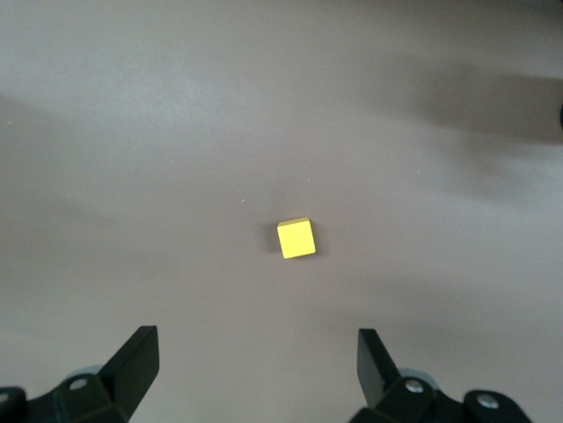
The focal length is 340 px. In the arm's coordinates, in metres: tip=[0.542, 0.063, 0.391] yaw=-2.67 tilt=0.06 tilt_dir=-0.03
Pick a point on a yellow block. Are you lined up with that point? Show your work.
Yellow block: pixel (296, 233)
Where the gripper would land: (286, 232)
Error right in the picture: about 0.013 m
Error up in the picture: about -0.002 m
Picture right, in the arm's axes = (cos(yaw), sin(yaw)) = (cos(-2.67), sin(-2.67)) = (-0.891, -0.454)
Picture up, in the arm's axes = (-sin(yaw), cos(yaw)) = (0.454, -0.891)
Move = error right * picture right + error up * picture up = 0.013 * (-0.891, -0.454) + (-0.002) * (0.454, -0.891) = (-0.012, -0.004) m
New position = tip + move = (0.542, 0.063) + (-0.012, -0.004) = (0.530, 0.059) m
Distance to move = sqrt((-0.012)^2 + (-0.004)^2) = 0.013 m
Lined up (within 0.02 m)? 0.013 < 0.02, so yes
